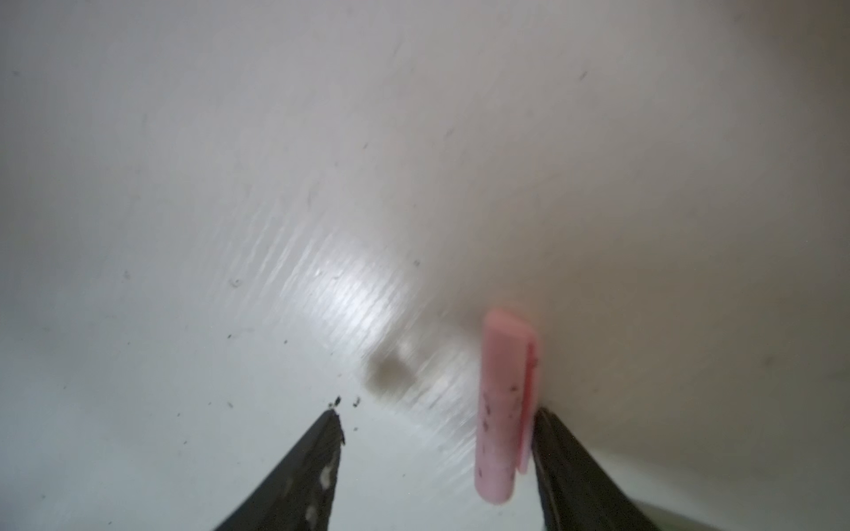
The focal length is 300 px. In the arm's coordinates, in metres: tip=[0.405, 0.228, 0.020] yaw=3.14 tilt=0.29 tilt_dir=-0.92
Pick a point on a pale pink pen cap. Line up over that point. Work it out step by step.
Pale pink pen cap: pixel (500, 412)
Where the gripper would land: (438, 403)
Offset right in the image ≈ 0.021 m
Offset up in the image ≈ 0.007 m, after correcting for the viewing angle (in raw pixels, the point is below the landing spot)
Image right, in the arm's axes = (cos(yaw), sin(yaw)) = (cos(3.14), sin(3.14)) = (-1.000, 0.002)
Image up, in the arm's axes = (-sin(yaw), cos(yaw)) = (-0.002, -1.000)
Move = offset right × image right + offset up × image up = 0.021 × (-1.000, 0.002) + 0.007 × (-0.002, -1.000) = (-0.021, -0.007) m
Target = tip + move = (0.405, 0.228) + (-0.021, -0.007) = (0.384, 0.221) m
Distance to move = √((-0.021)² + (-0.007)²) = 0.022 m
Lined up to begin with (within 0.02 m)? 0.022 ≥ 0.02, so no
